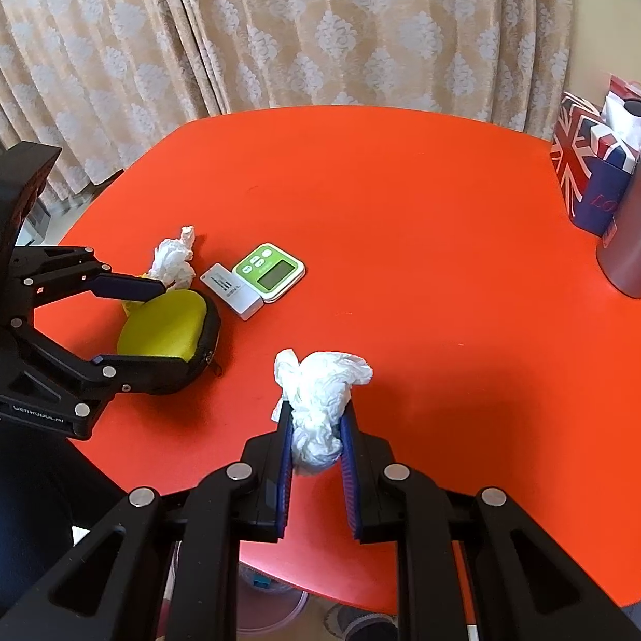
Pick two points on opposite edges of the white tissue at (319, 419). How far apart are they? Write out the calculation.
True size ≈ 4.5 cm
Edge pixels: (316, 473), (324, 351)
Size in the image = √((324 - 316)² + (473 - 351)²) = 122 px
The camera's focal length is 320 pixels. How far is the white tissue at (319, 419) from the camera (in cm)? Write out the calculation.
Depth = focal length · true size / size in the image = 320 · 4.5 / 122 = 11.8 cm
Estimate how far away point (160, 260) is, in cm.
23.9
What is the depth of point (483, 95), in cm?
75.4
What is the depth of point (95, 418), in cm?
11.8
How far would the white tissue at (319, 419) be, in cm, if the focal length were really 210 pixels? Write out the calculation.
Depth = focal length · true size / size in the image = 210 · 4.5 / 122 = 7.7 cm
